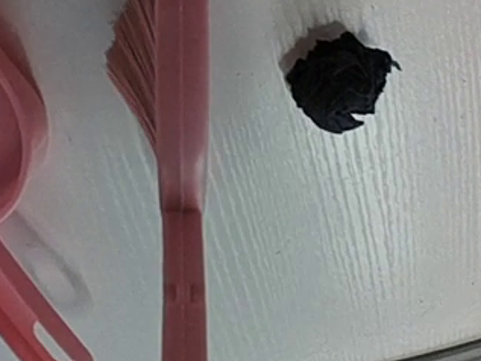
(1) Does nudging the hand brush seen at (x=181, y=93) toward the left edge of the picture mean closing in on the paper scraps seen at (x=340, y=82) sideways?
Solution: no
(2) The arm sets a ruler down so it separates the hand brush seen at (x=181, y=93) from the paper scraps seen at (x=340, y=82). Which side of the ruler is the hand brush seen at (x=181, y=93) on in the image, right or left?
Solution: left
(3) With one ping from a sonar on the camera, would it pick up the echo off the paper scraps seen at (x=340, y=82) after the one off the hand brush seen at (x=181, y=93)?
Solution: yes
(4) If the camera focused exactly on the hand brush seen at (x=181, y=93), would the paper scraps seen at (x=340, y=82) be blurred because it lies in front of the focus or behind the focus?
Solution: behind the focus
